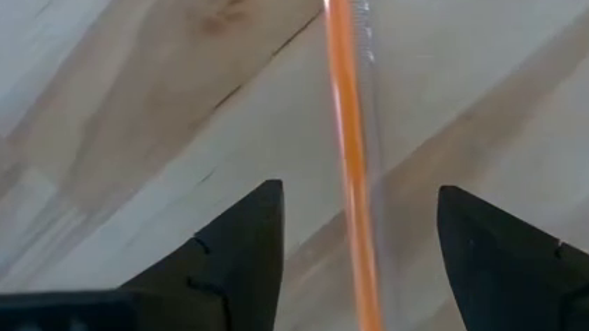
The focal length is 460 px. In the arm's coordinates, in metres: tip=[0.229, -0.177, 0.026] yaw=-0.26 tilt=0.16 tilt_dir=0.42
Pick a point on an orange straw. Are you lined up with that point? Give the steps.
Orange straw: at (343, 106)
Going straight down, the gripper lands at: (351, 170)
Gap right in the image ≈ -0.002 m
Gap up in the image ≈ 0.019 m
Image right, in the arm's axes = (cos(yaw), sin(yaw)) = (cos(-0.26), sin(-0.26)) = (0.966, -0.257)
Image up, in the arm's axes = (-sin(yaw), cos(yaw)) = (0.257, 0.966)
Move = gap right × image right + gap up × image up = -0.002 × (0.966, -0.257) + 0.019 × (0.257, 0.966) = (0.003, 0.019) m
New position = tip + move = (0.229, -0.177) + (0.003, 0.019) = (0.232, -0.158) m
Length of the move = √(0.003² + 0.019²) = 0.019 m
Lined up (within 0.02 m)? 0.019 < 0.02, so yes
